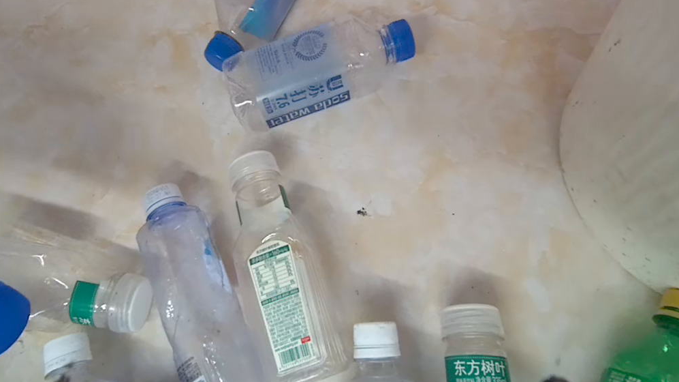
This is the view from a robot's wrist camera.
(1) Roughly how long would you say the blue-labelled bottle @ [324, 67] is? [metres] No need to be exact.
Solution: 0.16 metres
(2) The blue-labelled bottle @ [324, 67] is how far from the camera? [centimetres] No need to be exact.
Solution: 37 centimetres
